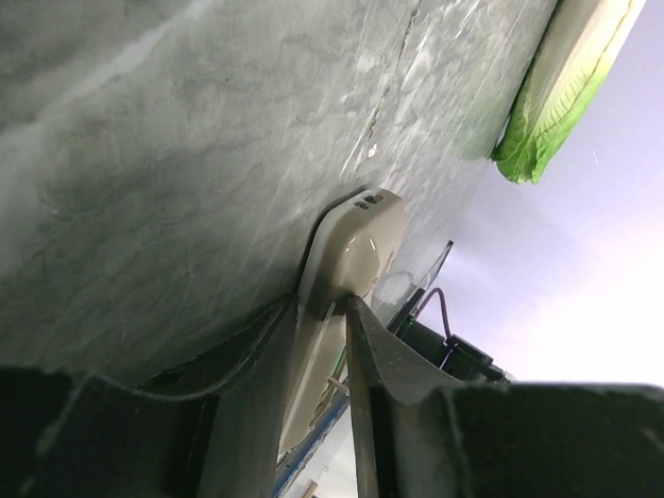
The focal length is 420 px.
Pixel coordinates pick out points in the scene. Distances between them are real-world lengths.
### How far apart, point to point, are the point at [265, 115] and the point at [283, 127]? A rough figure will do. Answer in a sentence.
Between the point at [265, 115] and the point at [283, 127], the distance is 0.01 m.

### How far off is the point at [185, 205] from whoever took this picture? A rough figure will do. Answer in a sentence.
The depth of the point at [185, 205] is 0.08 m.

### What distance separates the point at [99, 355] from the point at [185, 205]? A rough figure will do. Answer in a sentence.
The estimated distance from the point at [185, 205] to the point at [99, 355] is 0.03 m.

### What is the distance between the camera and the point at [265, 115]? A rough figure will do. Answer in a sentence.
The distance from the camera to the point at [265, 115] is 0.08 m.

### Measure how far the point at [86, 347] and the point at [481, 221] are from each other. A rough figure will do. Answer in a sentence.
A string stretched from the point at [86, 347] to the point at [481, 221] would measure 0.75 m.

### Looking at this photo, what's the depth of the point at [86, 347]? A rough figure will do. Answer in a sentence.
The point at [86, 347] appears at a camera distance of 0.07 m.

